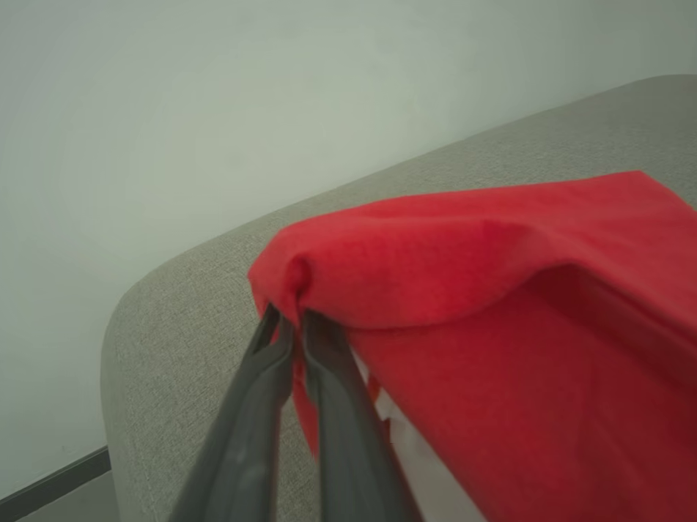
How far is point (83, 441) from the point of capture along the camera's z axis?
0.43 metres

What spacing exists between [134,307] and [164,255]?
0.14 metres

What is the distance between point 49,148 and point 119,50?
0.323ft

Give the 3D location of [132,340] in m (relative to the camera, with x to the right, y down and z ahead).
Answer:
(-0.144, 0.053, 0.222)

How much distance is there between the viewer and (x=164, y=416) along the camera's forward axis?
17.2 cm

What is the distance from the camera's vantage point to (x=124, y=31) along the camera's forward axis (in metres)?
0.27

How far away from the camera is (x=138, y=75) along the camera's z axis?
286mm

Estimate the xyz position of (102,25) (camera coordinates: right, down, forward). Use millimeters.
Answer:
(-185, -180, 259)

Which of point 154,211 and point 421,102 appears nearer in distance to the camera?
point 154,211

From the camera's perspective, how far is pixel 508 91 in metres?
0.51

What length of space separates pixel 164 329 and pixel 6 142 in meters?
0.21

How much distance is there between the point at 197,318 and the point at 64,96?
8.57 inches

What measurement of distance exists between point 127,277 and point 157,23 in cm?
23.8

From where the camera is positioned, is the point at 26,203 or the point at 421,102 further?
the point at 421,102

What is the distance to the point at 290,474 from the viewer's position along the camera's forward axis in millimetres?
140

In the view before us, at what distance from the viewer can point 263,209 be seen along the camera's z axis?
40.6 cm

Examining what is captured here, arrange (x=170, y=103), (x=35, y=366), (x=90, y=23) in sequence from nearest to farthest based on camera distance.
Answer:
(x=90, y=23), (x=170, y=103), (x=35, y=366)

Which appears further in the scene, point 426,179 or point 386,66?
point 386,66

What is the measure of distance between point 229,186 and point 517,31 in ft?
1.32

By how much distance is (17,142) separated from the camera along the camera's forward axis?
0.854 ft

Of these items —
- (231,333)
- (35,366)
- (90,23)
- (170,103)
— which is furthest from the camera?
(35,366)

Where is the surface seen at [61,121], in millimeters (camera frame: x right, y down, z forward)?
(-232, -114, 271)

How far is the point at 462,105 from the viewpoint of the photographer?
0.48 m
